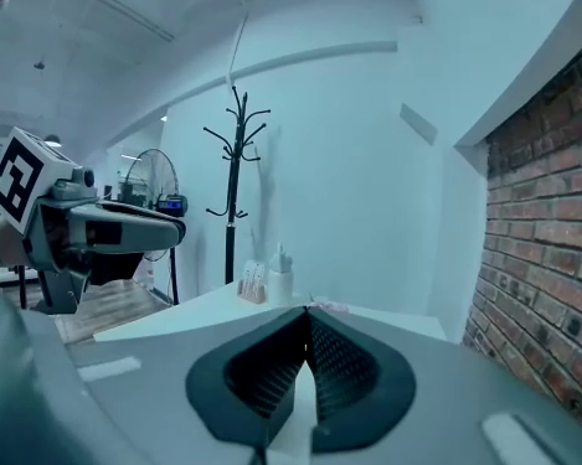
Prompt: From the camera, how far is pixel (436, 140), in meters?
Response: Looks like 0.611 meters.

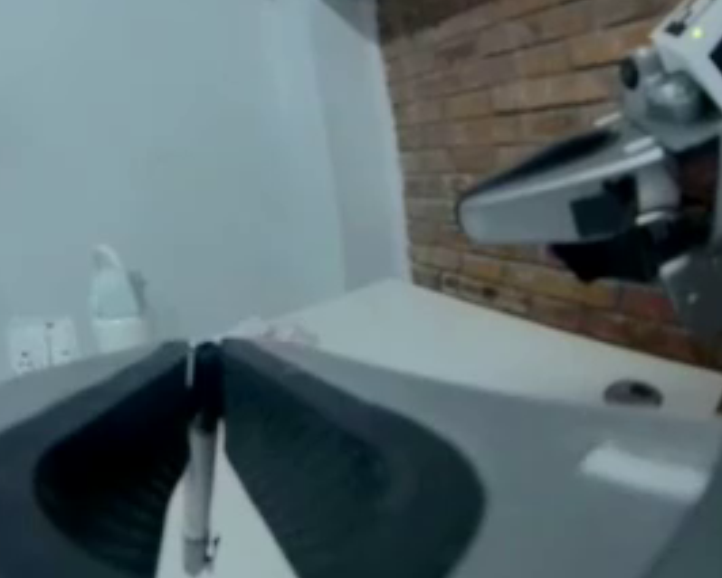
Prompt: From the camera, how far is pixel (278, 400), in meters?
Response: Looks like 0.095 meters.

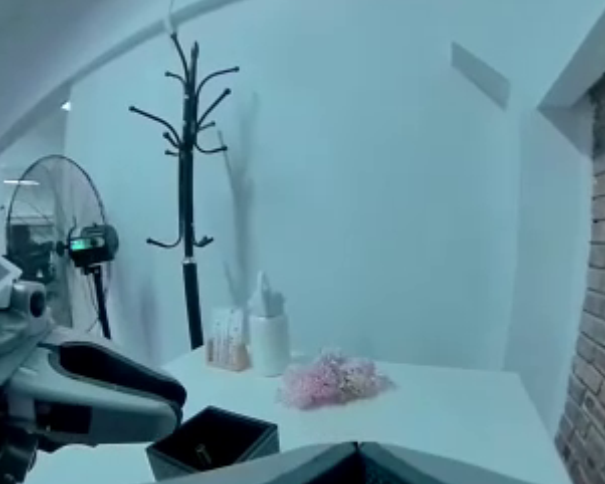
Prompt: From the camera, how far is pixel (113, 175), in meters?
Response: Looks like 1.503 meters.

